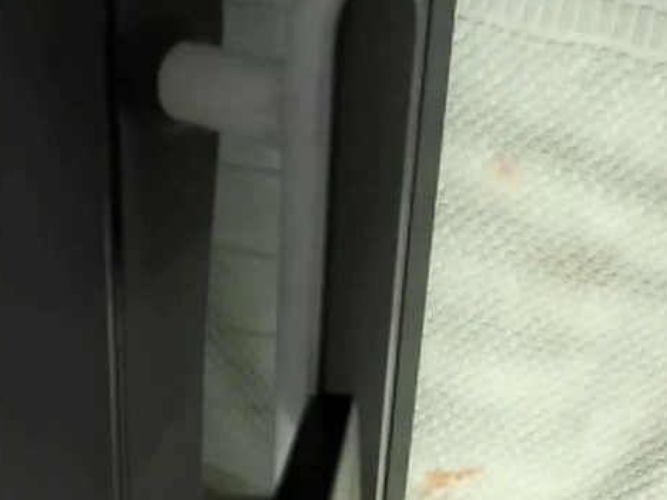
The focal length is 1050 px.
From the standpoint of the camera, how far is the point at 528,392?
0.37m

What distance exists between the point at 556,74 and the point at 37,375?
0.704 ft

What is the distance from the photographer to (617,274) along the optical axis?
34.9 centimetres

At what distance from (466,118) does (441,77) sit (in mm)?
20

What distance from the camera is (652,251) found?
0.34m

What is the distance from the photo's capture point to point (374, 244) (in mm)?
154

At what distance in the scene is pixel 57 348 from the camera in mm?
168

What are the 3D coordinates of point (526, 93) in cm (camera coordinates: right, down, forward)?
(6.3, -5.1, 33.6)

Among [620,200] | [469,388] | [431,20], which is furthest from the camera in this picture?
[469,388]

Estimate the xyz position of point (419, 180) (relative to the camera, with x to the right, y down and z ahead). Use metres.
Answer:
(0.028, -0.022, 0.338)

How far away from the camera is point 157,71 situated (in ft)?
0.52

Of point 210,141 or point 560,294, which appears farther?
point 560,294

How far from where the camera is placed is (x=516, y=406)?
375 mm

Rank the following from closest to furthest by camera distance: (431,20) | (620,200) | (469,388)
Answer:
1. (431,20)
2. (620,200)
3. (469,388)

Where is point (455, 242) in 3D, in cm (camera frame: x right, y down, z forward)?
(4.2, -0.2, 35.8)

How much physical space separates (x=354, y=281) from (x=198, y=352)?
0.139 ft

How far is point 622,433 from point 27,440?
0.825ft

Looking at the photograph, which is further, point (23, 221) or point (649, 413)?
point (649, 413)

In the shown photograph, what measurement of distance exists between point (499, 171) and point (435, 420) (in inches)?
3.91

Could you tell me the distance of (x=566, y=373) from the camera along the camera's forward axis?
14.44 inches

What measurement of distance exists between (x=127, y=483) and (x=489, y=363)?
0.21 metres

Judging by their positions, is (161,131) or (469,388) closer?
(161,131)

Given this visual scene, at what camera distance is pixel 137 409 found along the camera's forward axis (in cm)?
17.4
